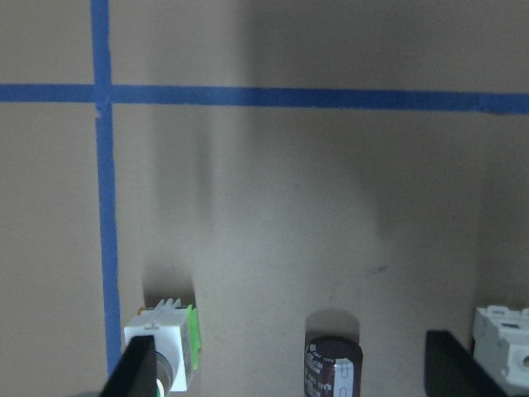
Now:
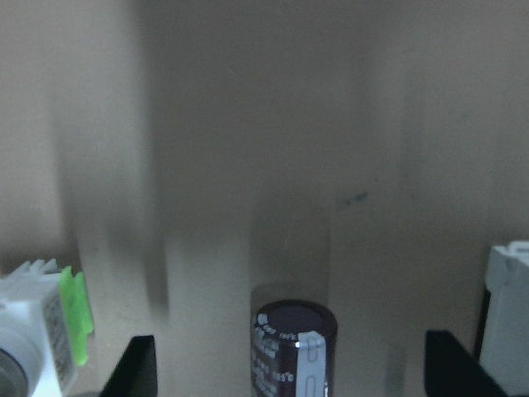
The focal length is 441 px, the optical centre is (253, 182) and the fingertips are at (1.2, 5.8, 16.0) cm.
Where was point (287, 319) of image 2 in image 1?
[329, 348]
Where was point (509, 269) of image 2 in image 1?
[484, 325]
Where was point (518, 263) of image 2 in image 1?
[488, 322]
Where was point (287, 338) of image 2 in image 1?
[328, 361]
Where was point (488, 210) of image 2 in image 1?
[472, 282]
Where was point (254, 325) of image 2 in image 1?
[307, 351]
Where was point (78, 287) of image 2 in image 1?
[194, 318]
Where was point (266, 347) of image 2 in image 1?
[314, 366]
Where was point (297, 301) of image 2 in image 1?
[336, 337]
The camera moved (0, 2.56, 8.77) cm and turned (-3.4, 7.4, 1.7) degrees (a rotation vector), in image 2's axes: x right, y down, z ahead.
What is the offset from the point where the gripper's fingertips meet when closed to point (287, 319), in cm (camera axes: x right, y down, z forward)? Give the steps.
Same point in image 1: (329, 348)
Lens distortion: small
With the camera's turn undone = (329, 348) rotated by (3.4, -7.4, -1.7) degrees = (275, 315)
Disparity in x = 275 − 287 = -12 px
Pixels from centre = 275 − 253 = 22 px
Depth = (focal length × move right − pixels from centre × move ahead) / disparity = (441 × 0 − 22 × 8.77) / (-12) = (0 − 192.94) / (-12) = -192.94 / (-12) = 16.1 cm
Right of the camera = (x − centre x) × depth / focal length = (287 − 253) × 16.1 / 441 = 1.2 cm
Down from the camera = (y − centre y) × depth / focal length = (319 − 182) × 16.1 / 441 = 5.0 cm
Offset = (right, down, depth) − fingertips = (1.2, 5.0, 16.1) − (1.2, 5.8, 16.0) = (0.0, -0.8, 0.1) cm
Would closing now pinch that exact spot? yes
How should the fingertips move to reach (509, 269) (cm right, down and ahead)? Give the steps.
Same point in image 1: (484, 325)
Lens distortion: small
With the camera's turn undone = (484, 325) rotated by (3.4, -7.4, -1.7) degrees = (416, 284)
Disparity in x = 416 − 509 = -93 px
Pixels from centre = 416 − 253 = 163 px
Depth = (focal length × move right − pixels from centre × move ahead) / disparity = (441 × 0 − 163 × 8.77) / (-93) = (0 − 1429.51) / (-93) = -1429.51 / (-93) = 15.4 cm
Right of the camera = (x − centre x) × depth / focal length = (509 − 253) × 15.4 / 441 = 8.9 cm
Down from the camera = (y − centre y) × depth / focal length = (269 − 182) × 15.4 / 441 = 3.0 cm
Offset = (right, down, depth) − fingertips = (8.9, 3.0, 15.4) − (1.2, 5.8, 16.0) = (7.7, -2.8, -0.6) cm
Would closing now pinch that exact spot? no
